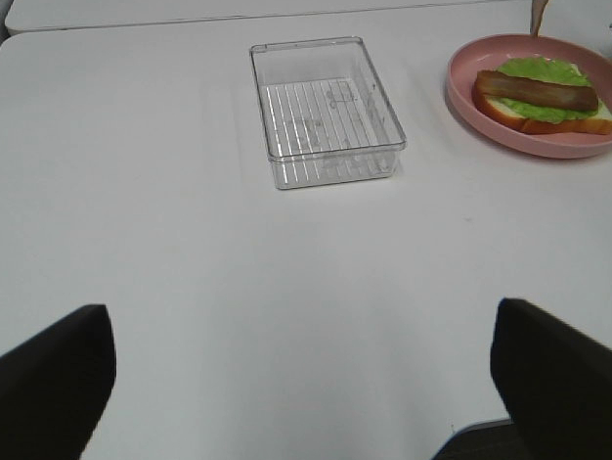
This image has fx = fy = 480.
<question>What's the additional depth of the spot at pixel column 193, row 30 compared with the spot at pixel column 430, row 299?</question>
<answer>250 millimeters.</answer>
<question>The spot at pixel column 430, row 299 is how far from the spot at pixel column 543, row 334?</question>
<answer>311 millimeters.</answer>
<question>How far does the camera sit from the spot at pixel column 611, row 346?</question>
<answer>383 millimeters.</answer>
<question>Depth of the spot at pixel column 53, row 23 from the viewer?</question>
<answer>660 millimeters.</answer>
